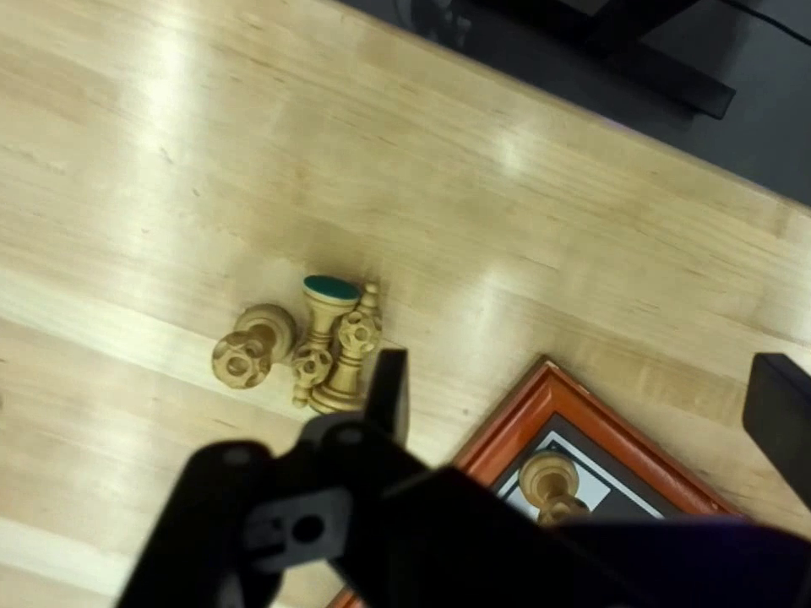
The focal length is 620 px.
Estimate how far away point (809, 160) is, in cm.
131.2
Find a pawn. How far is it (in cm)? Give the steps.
Position in the image: (546, 474)
Edge pixels: (523, 496), (578, 478)
Apparent span = √((578 - 523)² + (496 - 478)²) = 58 px
True span ≈ 2.9 cm
Depth = focal length · true span / apparent span = 620 · 2.9 / 58 = 31.0 cm
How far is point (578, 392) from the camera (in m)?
0.32
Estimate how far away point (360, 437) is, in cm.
11.2
